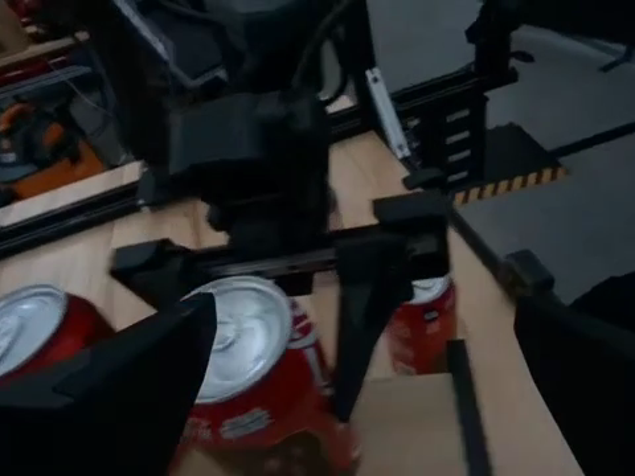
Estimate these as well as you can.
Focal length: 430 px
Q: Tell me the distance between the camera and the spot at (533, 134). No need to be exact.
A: 2.0 m
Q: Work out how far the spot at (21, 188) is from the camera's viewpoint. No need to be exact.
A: 2.0 m
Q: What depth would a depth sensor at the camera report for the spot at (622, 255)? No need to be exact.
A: 1.4 m
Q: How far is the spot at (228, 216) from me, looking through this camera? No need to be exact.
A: 0.2 m
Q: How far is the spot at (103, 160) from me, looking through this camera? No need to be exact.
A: 2.2 m
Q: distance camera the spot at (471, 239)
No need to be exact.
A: 0.5 m
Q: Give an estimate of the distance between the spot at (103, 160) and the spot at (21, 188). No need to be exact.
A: 0.4 m
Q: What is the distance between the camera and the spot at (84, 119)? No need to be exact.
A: 3.0 m
